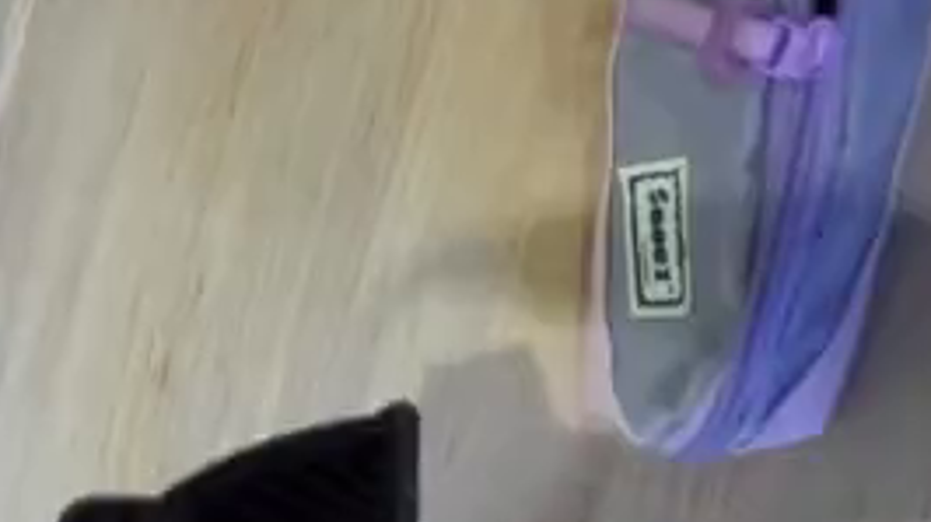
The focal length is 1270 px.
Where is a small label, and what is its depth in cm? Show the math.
Location: (652, 183)
Edges: (651, 164), (661, 318)
Size in the image = √((661 - 651)² + (318 - 164)²) = 154 px
True size ≈ 3.9 cm
Depth = focal length · true size / size in the image = 1270 · 3.9 / 154 = 32.2 cm
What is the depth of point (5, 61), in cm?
43.4
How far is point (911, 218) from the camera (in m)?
0.37
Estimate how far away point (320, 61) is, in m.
0.41
